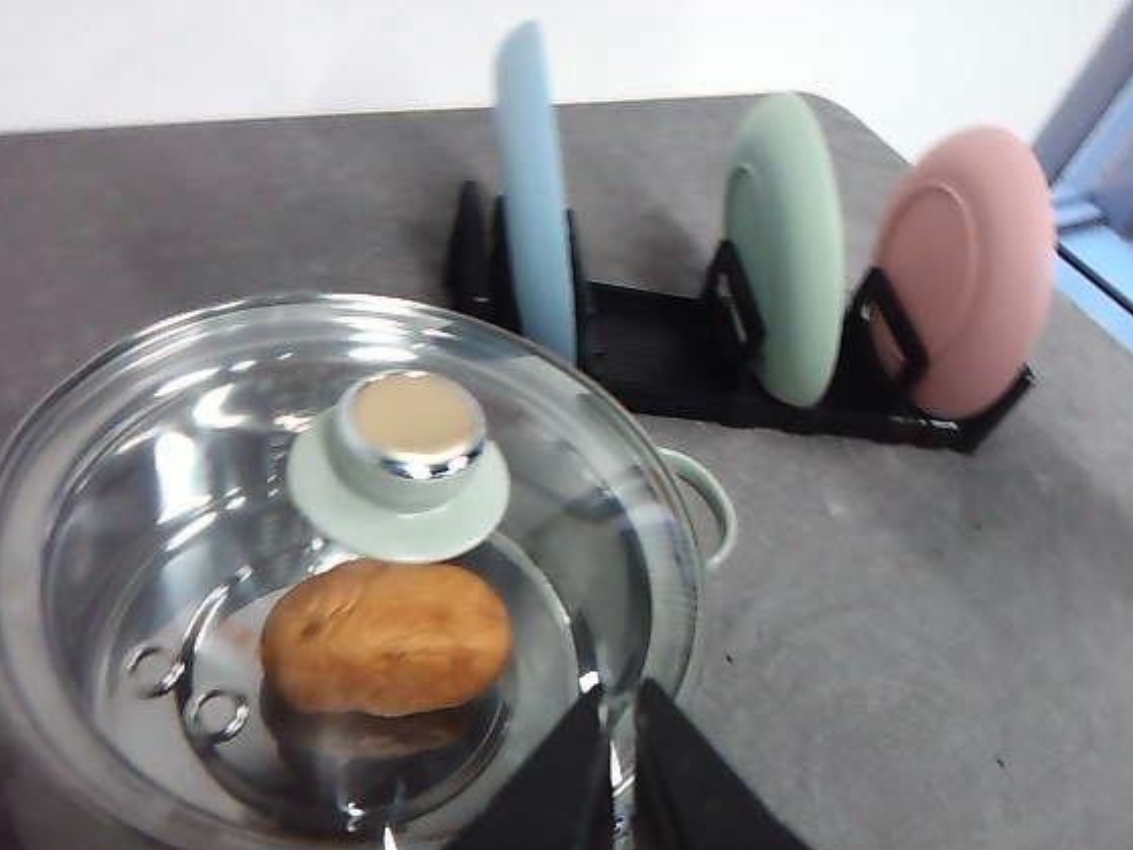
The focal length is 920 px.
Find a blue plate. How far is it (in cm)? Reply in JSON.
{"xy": [523, 112], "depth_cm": 46.3}
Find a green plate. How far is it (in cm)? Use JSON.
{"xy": [781, 191], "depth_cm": 53.4}
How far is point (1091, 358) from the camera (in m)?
0.892
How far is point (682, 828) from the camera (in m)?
0.089
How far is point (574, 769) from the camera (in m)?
0.100
